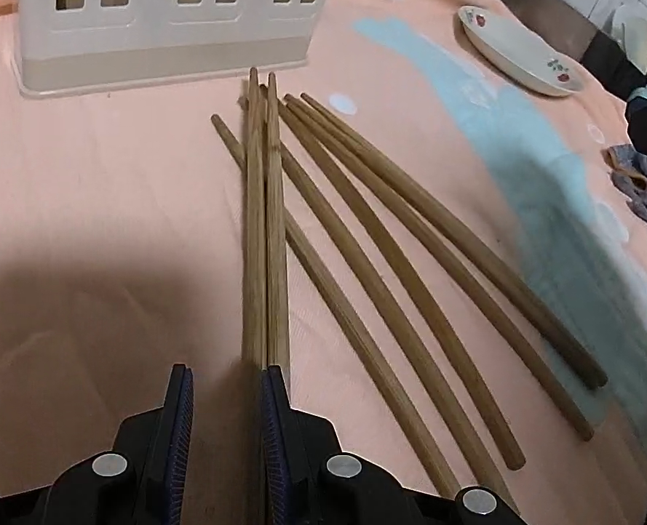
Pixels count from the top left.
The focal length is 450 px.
Along the camera's viewing axis, pixel (x=34, y=93) is 18.1 cm out.
Along the camera's viewing axis, pixel (x=238, y=464) is 12.3 cm out.
Along the camera's viewing axis, pixel (x=188, y=49) is 21.7 cm out.
Along the camera's viewing axis, pixel (x=118, y=171) is 17.2 cm out.
Along the camera's viewing axis, pixel (x=454, y=369) is 17.7 cm out.
Along the camera's viewing axis, pixel (x=515, y=318) is 21.3 cm out.
The photo places pixel (x=115, y=370) at a depth of 12.4 cm.
